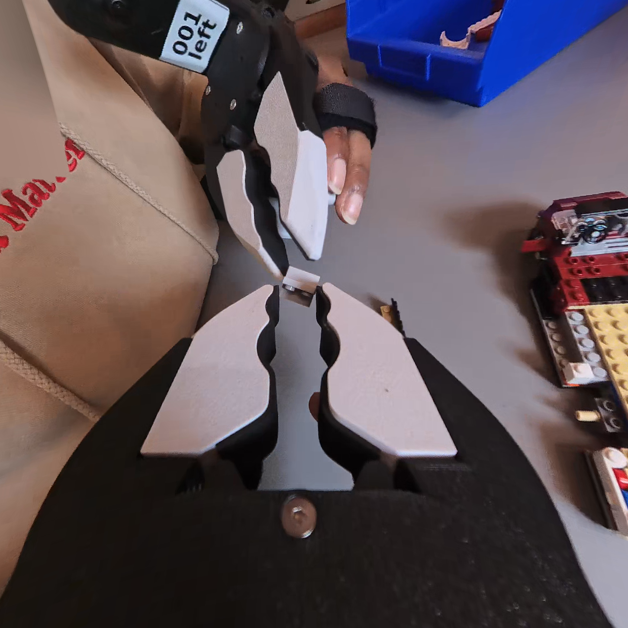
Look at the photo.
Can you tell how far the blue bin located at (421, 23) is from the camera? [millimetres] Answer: ~404 millimetres
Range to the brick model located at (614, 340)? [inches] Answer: ~6.5 inches
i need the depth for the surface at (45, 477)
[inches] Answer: ~7.0 inches
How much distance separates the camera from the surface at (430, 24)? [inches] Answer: ~16.2 inches
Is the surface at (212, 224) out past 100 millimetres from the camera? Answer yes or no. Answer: yes
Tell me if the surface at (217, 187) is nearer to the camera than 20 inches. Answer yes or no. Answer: yes
